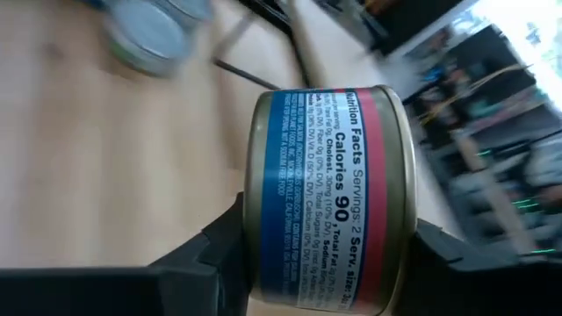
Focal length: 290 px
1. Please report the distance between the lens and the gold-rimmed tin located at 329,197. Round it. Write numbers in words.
Eight centimetres.
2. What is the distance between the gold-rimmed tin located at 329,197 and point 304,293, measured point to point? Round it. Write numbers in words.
Three centimetres.
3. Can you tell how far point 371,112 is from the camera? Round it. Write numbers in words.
Nine centimetres.
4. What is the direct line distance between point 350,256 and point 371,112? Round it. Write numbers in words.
Four centimetres.
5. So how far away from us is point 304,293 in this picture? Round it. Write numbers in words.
Nine centimetres.
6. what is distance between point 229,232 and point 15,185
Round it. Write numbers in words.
Twenty centimetres.
